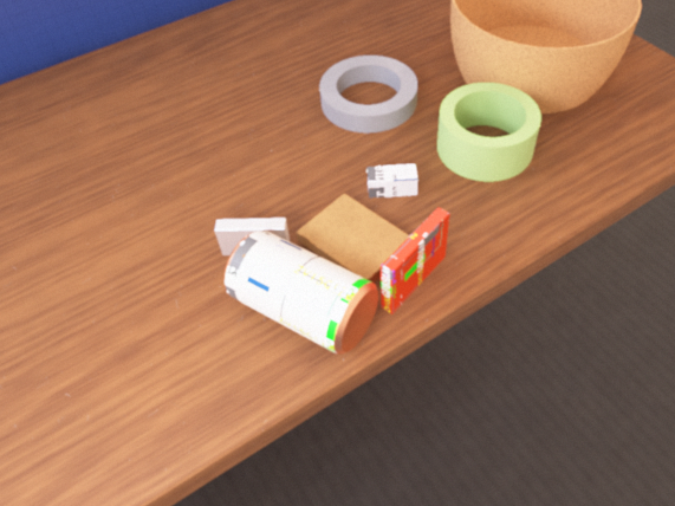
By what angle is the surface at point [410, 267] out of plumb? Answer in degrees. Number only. 0
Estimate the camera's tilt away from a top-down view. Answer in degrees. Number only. 39
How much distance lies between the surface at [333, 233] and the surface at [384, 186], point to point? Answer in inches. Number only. 3.1
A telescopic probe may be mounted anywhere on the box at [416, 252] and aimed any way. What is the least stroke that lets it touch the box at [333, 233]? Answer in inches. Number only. 0.8
